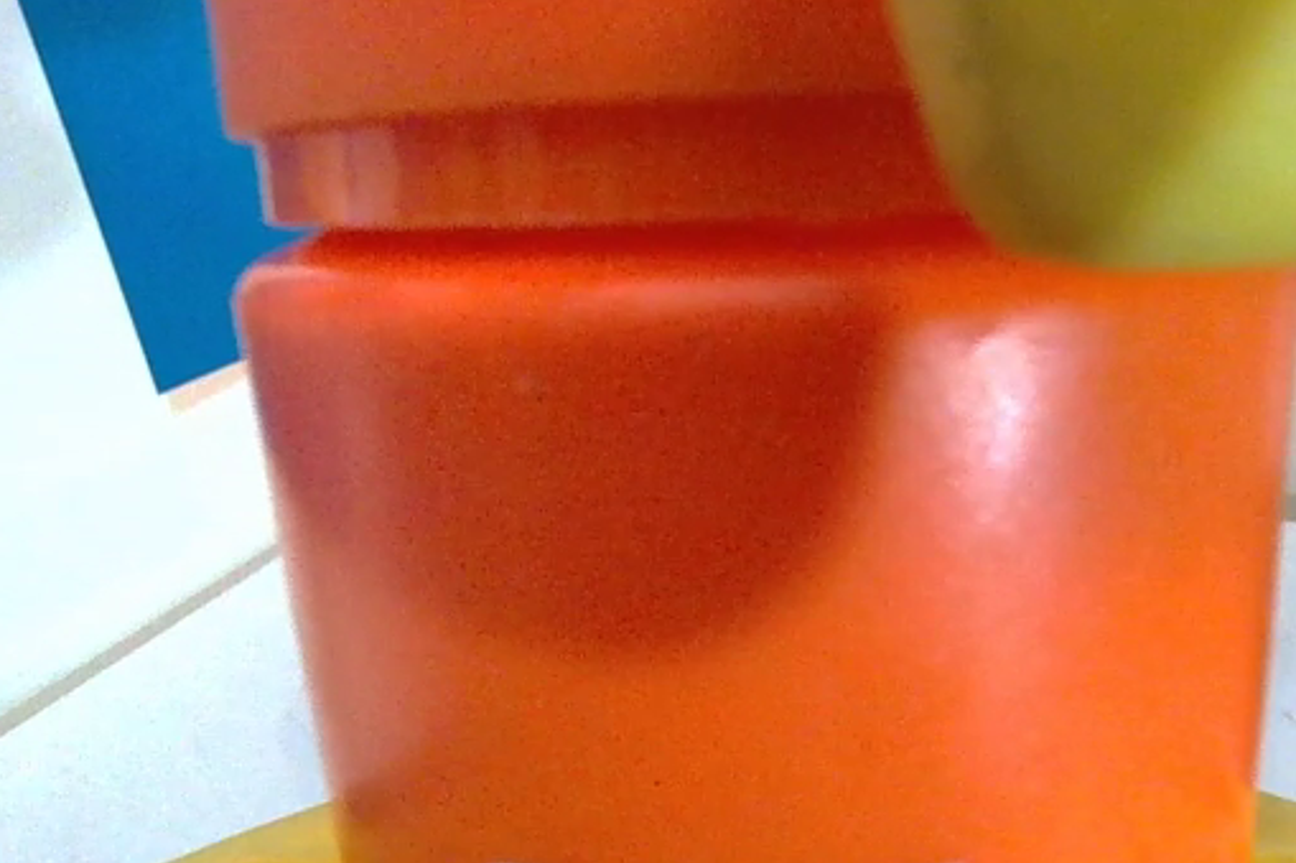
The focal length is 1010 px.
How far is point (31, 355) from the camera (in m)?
0.53
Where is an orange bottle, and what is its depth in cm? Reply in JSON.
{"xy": [782, 556], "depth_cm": 4.6}
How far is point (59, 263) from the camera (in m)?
0.54
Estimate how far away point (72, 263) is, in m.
0.54
